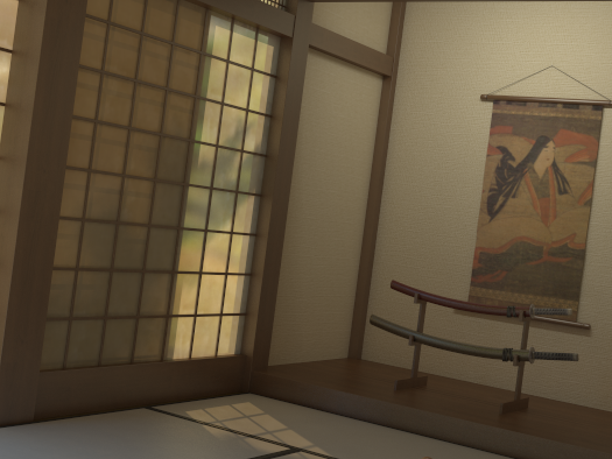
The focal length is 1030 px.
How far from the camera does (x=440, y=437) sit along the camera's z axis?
5777 mm

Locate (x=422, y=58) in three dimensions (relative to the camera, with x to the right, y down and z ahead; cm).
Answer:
(85, -125, 753)

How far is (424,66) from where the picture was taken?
7.51 m

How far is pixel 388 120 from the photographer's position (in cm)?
760

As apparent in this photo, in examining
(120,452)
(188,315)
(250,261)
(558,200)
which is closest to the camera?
(120,452)

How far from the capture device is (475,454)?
5.46 meters

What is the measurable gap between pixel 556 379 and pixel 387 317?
4.29 feet

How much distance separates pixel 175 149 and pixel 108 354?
1.18 m

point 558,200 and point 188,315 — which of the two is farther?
point 558,200

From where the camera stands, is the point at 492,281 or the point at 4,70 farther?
the point at 492,281

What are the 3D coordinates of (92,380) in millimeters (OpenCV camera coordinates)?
(-1094, 773, 5302)

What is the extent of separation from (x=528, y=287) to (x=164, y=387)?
2630 millimetres

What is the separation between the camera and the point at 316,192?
7.00m

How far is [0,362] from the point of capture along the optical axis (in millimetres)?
4702

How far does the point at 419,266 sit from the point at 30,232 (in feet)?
11.2

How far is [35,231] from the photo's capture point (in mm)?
4787

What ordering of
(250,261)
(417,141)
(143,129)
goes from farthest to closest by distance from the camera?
(417,141) > (250,261) > (143,129)

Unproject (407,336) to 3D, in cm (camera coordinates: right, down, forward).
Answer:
(64, 67, 656)

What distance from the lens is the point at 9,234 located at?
4715 mm

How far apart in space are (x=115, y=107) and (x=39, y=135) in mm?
633

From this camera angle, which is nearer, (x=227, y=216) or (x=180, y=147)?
(x=180, y=147)

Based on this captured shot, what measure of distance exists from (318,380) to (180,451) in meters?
1.84

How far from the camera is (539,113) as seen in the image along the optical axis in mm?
7027
